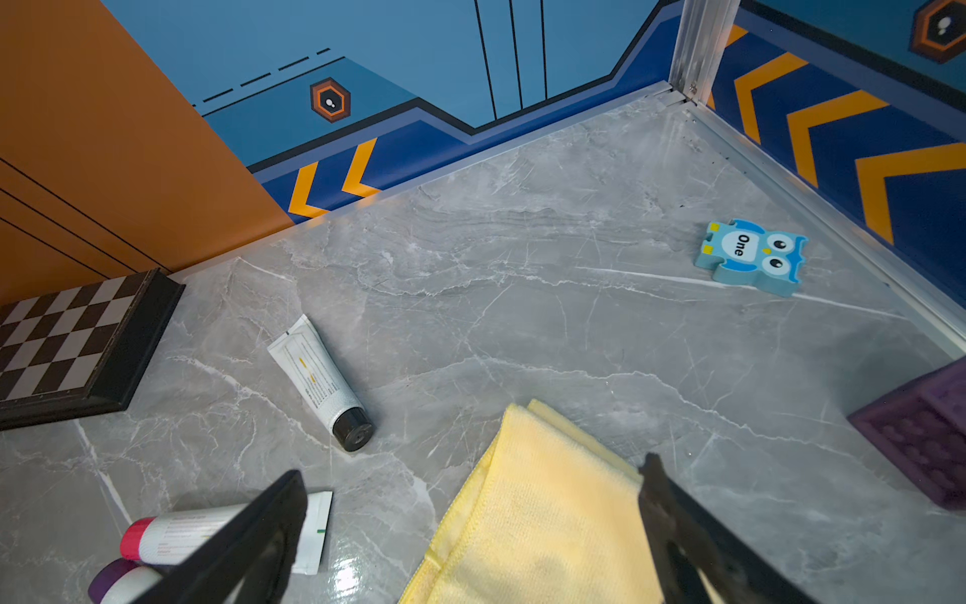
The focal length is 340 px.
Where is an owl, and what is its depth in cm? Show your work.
Pixel: (756, 256)
Edges: (744, 284), (758, 225)
Size in the image = sqrt((758 - 744)**2 + (284 - 225)**2) = 61 px
Real size ~ 5.1 cm
Depth = focal length * real size / size in the image = 340 * 5.1 / 61 = 28.4 cm
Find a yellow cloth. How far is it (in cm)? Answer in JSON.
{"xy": [541, 535], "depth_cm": 21.9}
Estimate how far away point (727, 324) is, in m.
0.274
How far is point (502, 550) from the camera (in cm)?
22.0
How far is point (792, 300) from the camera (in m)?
0.272
